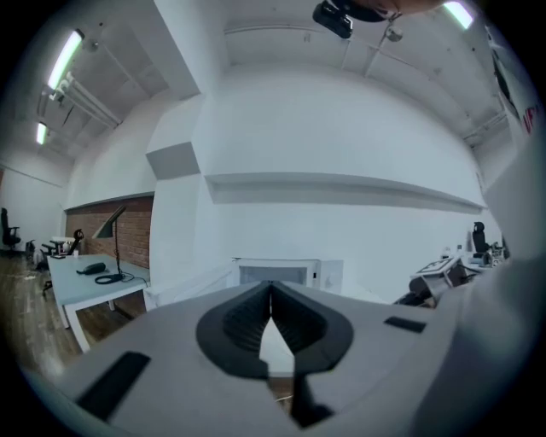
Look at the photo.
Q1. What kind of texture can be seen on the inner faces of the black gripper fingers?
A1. ridged, with parallel ribs

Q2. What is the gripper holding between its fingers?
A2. nothing clearly visible

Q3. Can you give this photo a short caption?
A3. Wrist-camera view of a white-walled workspace

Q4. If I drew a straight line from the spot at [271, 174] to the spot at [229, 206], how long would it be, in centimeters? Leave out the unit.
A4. 36.7

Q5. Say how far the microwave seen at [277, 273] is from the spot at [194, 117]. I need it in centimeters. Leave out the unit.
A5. 102.5

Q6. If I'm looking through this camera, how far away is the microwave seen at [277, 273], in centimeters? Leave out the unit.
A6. 51.2

